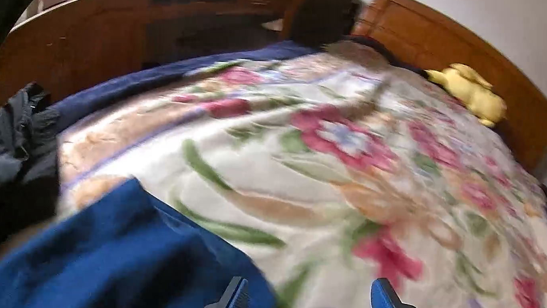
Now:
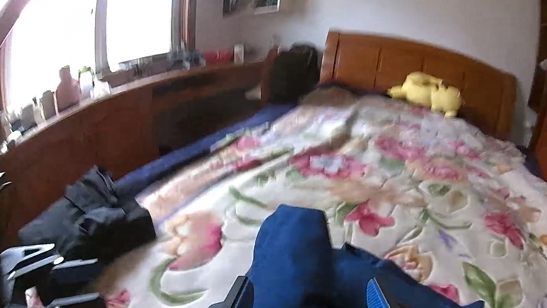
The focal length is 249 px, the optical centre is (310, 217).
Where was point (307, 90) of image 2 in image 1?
[335, 38]
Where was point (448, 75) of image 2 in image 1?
[497, 82]
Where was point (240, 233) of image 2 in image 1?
out of view
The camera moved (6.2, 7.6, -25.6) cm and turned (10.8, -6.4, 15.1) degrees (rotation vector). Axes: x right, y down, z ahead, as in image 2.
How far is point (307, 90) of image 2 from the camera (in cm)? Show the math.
In image 1: (335, 38)
Lens distortion: too large to triangulate
Depth: about 145.9 cm
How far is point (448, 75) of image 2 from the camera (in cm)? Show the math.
In image 1: (497, 82)
Lens distortion: too large to triangulate
Depth: about 128.7 cm
